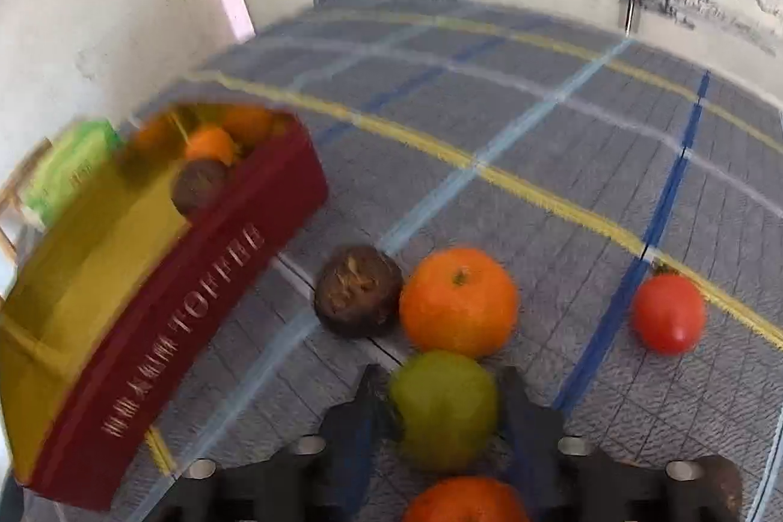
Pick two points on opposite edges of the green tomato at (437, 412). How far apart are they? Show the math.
Physical span: about 2.7 cm
Edges: (402, 420), (497, 400)
Apparent span = sqrt((497 - 402)^2 + (420 - 400)^2) = 97 px
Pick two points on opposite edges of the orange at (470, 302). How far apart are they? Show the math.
Physical span: about 3.9 cm
Edges: (402, 293), (517, 309)
Apparent span = sqrt((517 - 402)^2 + (309 - 293)^2) = 116 px
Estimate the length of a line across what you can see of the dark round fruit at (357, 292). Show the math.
Physical span: about 3.6 cm
Edges: (349, 337), (366, 245)
Apparent span = sqrt((366 - 349)^2 + (337 - 245)^2) = 94 px
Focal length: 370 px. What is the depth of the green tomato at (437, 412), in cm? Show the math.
Depth = focal length * physical span / apparent span = 370 * 2.7 / 97 = 10.3 cm
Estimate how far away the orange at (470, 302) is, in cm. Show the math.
Depth = focal length * physical span / apparent span = 370 * 3.9 / 116 = 12.4 cm
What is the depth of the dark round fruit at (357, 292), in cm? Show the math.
Depth = focal length * physical span / apparent span = 370 * 3.6 / 94 = 14.2 cm
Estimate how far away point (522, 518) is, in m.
0.081
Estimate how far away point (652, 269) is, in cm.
15.3
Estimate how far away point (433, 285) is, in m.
0.121
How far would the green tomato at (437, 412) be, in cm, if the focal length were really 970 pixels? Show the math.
Depth = focal length * physical span / apparent span = 970 * 2.7 / 97 = 27.0 cm
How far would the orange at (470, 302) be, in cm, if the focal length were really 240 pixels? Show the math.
Depth = focal length * physical span / apparent span = 240 * 3.9 / 116 = 8.1 cm
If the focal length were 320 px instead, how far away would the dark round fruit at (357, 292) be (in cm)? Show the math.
Depth = focal length * physical span / apparent span = 320 * 3.6 / 94 = 12.3 cm
